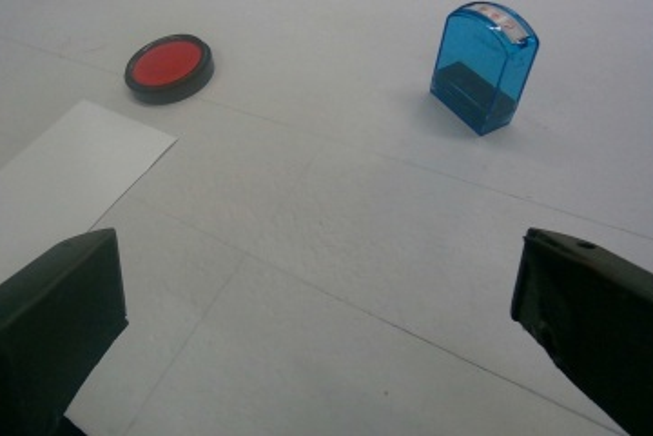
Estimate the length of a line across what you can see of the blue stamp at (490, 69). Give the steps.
Real span ≈ 5.2 cm
Edge pixels: (438, 51), (525, 82)
Span in the image = √((525 - 438)² + (82 - 51)²) = 92 px
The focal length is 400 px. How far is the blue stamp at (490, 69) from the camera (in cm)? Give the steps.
Distance from the camera = focal length · real span / span in the image = 400 · 5.2 / 92 = 22.6 cm
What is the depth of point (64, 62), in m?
0.350
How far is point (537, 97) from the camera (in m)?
0.240
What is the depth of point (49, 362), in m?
0.065
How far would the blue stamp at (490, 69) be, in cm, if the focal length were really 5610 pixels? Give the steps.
Distance from the camera = focal length · real span / span in the image = 5610 · 5.2 / 92 = 317.1 cm
